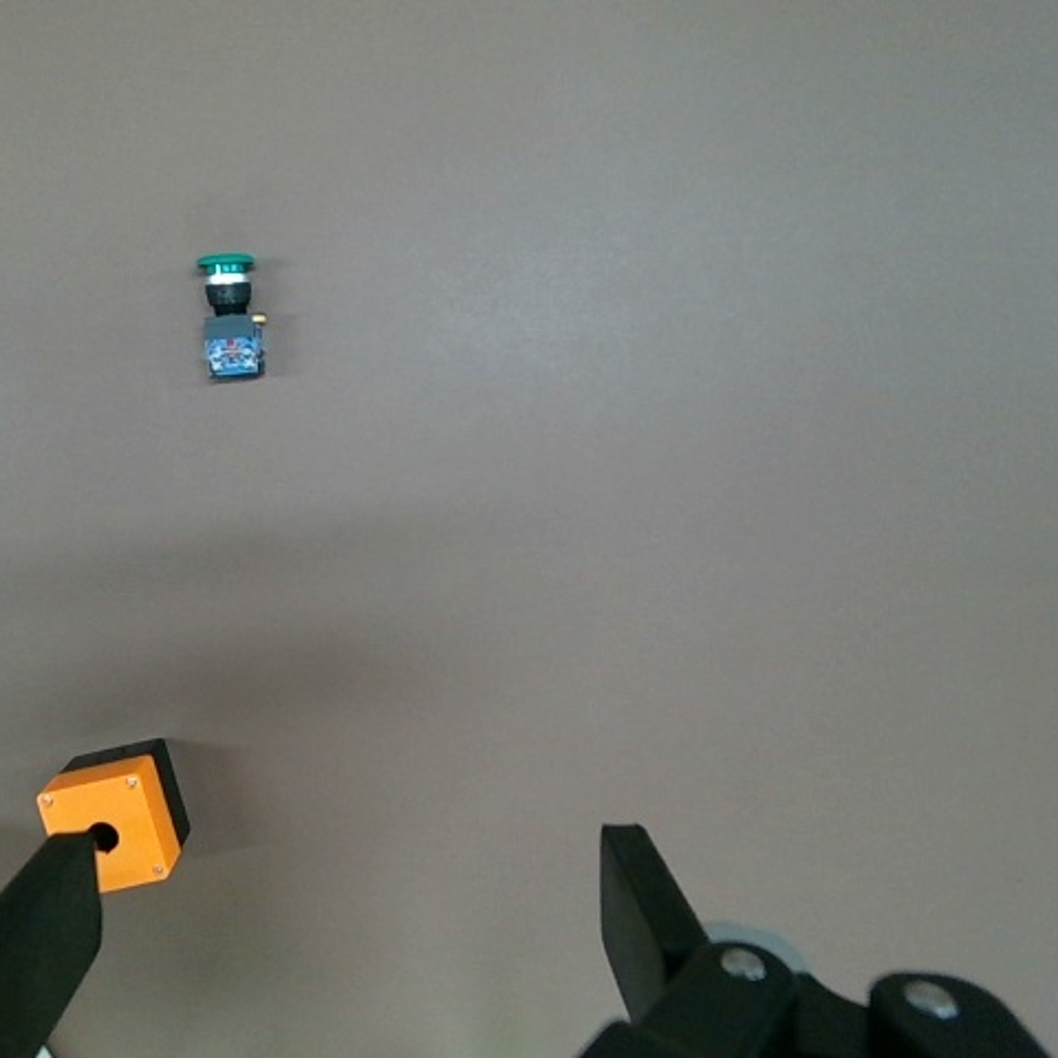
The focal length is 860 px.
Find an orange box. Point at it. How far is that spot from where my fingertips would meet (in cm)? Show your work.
Where the fingertips would meet: at (350, 843), depth ≈ 16.4 cm
Orange box: at (120, 794), depth ≈ 56.7 cm
Forward = object depth - fingertip depth = 56.7 - 16.4 = 40.3 cm
Right of the fingertips ≈ -18.0 cm
Down from the fingertips ≈ 11.5 cm
Total distance = sqrt(forward^2 + right^2 + down^2) = sqrt(40.3^2 + (-18.0)^2 + 11.5^2) = 45.6 cm
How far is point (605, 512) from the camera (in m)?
0.60
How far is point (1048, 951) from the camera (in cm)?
64.9
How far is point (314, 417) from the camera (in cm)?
58.9
